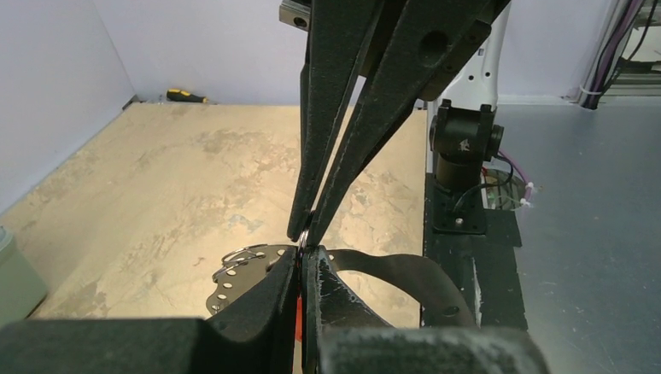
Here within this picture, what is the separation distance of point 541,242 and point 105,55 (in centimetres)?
95.8

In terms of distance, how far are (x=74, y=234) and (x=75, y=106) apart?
354mm

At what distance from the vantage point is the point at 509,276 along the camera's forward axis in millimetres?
449

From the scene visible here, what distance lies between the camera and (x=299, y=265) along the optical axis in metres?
0.134

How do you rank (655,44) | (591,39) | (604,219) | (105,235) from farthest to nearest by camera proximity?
(655,44) > (591,39) > (105,235) > (604,219)

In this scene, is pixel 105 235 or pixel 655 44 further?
pixel 655 44

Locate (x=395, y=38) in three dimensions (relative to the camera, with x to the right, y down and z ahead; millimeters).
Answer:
(18, -41, 103)

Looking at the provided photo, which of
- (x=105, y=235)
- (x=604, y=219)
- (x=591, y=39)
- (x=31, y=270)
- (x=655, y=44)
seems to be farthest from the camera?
(x=655, y=44)

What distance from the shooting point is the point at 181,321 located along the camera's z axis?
34 millimetres

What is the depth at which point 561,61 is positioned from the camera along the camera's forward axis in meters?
0.693

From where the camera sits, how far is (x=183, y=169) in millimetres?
679

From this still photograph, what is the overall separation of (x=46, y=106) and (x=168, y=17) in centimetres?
30.8

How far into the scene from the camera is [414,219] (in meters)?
0.539

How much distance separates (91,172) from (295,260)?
0.723 meters

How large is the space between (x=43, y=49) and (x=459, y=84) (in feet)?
2.542

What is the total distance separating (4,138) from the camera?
648mm

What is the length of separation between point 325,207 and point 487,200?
47.8cm

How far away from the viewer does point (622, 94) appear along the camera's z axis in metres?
0.720

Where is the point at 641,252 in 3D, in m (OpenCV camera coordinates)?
(0.387, 0.081, 0.458)

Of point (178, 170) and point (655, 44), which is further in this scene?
point (655, 44)

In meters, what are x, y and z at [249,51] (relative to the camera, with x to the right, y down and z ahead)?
(-0.179, -0.299, 0.810)

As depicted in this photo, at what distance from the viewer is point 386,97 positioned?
0.367ft

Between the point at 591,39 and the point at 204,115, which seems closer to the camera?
the point at 591,39
